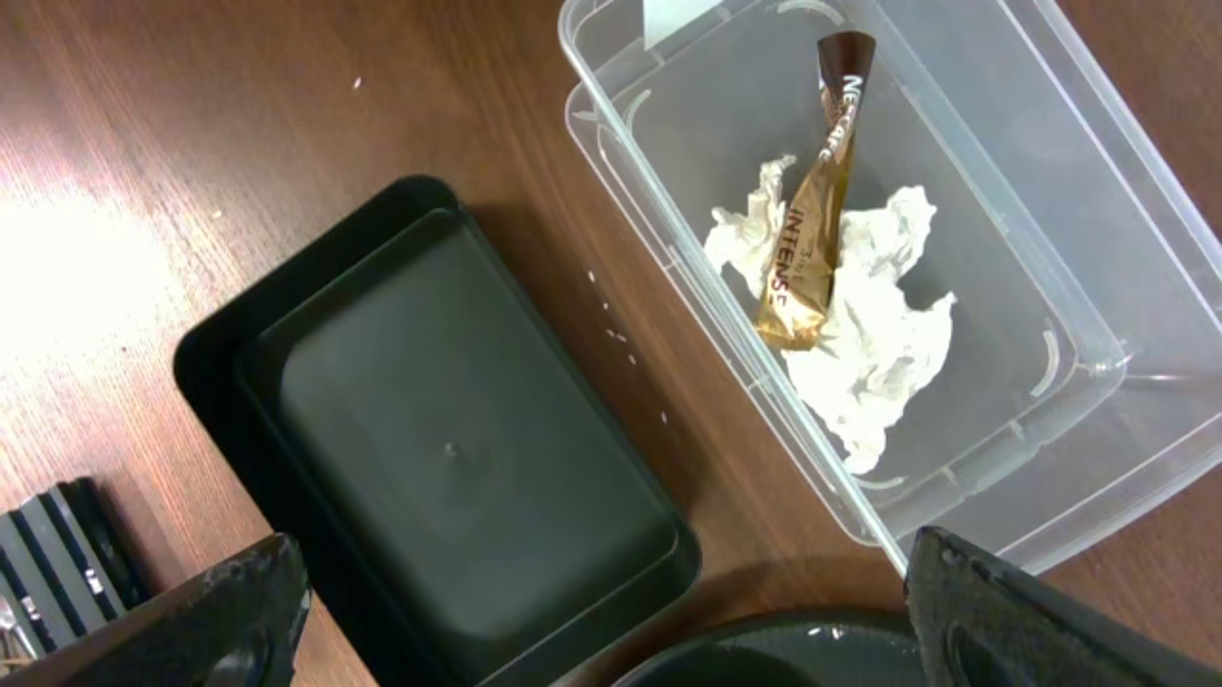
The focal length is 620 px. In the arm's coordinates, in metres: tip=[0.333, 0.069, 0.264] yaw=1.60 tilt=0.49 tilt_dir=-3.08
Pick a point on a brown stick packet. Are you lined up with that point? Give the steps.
Brown stick packet: at (795, 298)
Going straight down, the gripper lands at: (619, 418)
Offset right in the image ≈ 0.094 m
Offset up in the image ≈ 0.068 m
Image right, in the arm's axes = (cos(yaw), sin(yaw)) = (cos(1.60), sin(1.60)) = (-0.029, 1.000)
Image up, in the arm's axes = (-sin(yaw), cos(yaw)) = (-1.000, -0.029)
Move = offset right · image right + offset up · image up = 0.094 · (-0.029, 1.000) + 0.068 · (-1.000, -0.029) = (-0.071, 0.092) m
Goal = tip + move = (0.333, 0.069) + (-0.071, 0.092) = (0.262, 0.161) m
Length of the move = √((-0.071)² + 0.092²) = 0.116 m
Lined up (within 0.02 m)? 0.116 ≥ 0.02, so no
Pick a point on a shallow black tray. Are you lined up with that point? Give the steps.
Shallow black tray: at (413, 430)
Going straight down, the gripper lands at: (619, 418)
Offset right in the image ≈ -0.123 m
Offset up in the image ≈ -0.008 m
Image right, in the arm's axes = (cos(yaw), sin(yaw)) = (cos(1.60), sin(1.60)) = (-0.029, 1.000)
Image up, in the arm's axes = (-sin(yaw), cos(yaw)) = (-1.000, -0.029)
Move = offset right · image right + offset up · image up = -0.123 · (-0.029, 1.000) + (-0.008) · (-1.000, -0.029) = (0.012, -0.123) m
Goal = tip + move = (0.333, 0.069) + (0.012, -0.123) = (0.345, -0.054) m
Length of the move = √(0.012² + (-0.123)²) = 0.124 m
Lined up (within 0.02 m)? 0.124 ≥ 0.02, so no
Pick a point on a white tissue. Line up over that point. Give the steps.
White tissue: at (875, 359)
Going straight down, the gripper lands at: (619, 418)
Offset right in the image ≈ 0.140 m
Offset up in the image ≈ 0.036 m
Image right, in the arm's axes = (cos(yaw), sin(yaw)) = (cos(1.60), sin(1.60)) = (-0.029, 1.000)
Image up, in the arm's axes = (-sin(yaw), cos(yaw)) = (-1.000, -0.029)
Move = offset right · image right + offset up · image up = 0.140 · (-0.029, 1.000) + 0.036 · (-1.000, -0.029) = (-0.040, 0.139) m
Goal = tip + move = (0.333, 0.069) + (-0.040, 0.139) = (0.293, 0.208) m
Length of the move = √((-0.040)² + 0.139²) = 0.145 m
Already lined up (within 0.02 m)? 0.145 ≥ 0.02, so no
